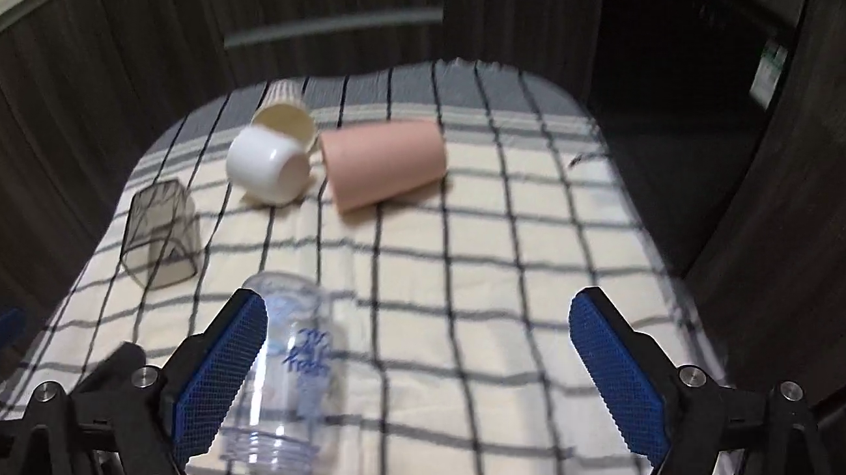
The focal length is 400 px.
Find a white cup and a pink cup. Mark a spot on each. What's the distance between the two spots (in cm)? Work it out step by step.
White cup: at (268, 161), depth ≈ 34.0 cm
Pink cup: at (373, 161), depth ≈ 32.9 cm
Difference in the image plane ≈ 9.6 cm
Depth difference = 34.0 - 32.9 = 1.1 cm
Straight-line distance = √(difference in the image plane² + depth difference²) = √(9.6² + 1.1²) = 9.7 cm
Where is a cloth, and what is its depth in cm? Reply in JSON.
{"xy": [475, 452], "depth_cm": 20.0}
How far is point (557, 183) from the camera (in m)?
0.368
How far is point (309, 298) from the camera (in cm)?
23.1
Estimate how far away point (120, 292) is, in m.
0.297
